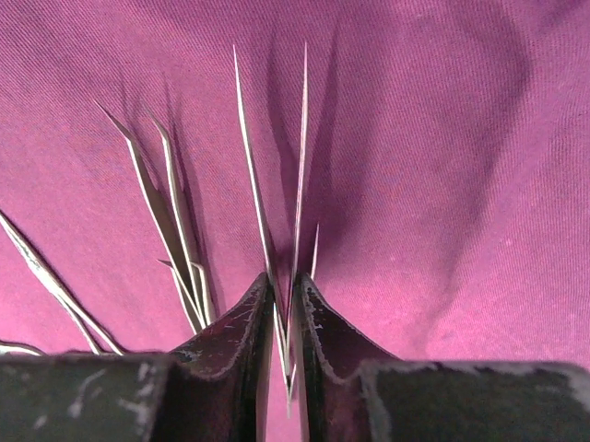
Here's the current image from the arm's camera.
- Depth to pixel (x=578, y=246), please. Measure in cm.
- The camera is separated from pixel (x=578, y=246) by 13 centimetres.
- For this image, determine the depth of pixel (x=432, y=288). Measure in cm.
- The estimated depth of pixel (x=432, y=288) from the camera is 15 centimetres.
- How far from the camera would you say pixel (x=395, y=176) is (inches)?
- In camera coordinates, pixel (x=395, y=176) has a depth of 5 inches.
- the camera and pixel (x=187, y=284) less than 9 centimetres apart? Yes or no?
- no
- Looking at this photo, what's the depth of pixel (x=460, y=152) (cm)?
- In this image, the depth of pixel (x=460, y=152) is roughly 11 centimetres.
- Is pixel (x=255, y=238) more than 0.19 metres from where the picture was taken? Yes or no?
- no
